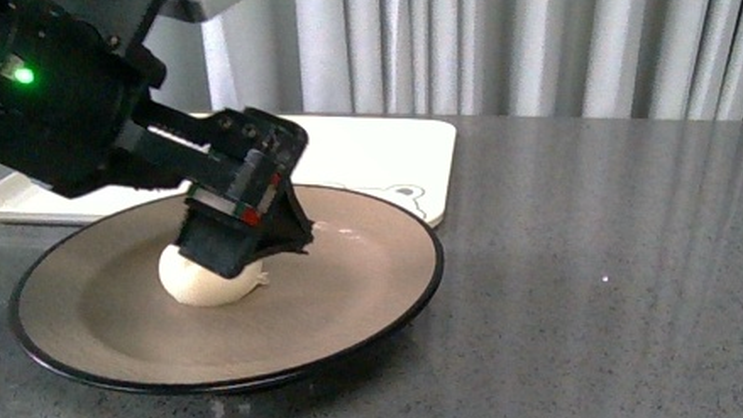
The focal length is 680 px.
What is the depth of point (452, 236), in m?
0.513
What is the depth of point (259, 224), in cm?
30.6
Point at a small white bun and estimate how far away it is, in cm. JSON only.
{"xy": [190, 283], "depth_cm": 36.4}
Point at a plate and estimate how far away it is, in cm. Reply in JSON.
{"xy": [97, 319], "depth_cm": 34.7}
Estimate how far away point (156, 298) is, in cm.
38.2
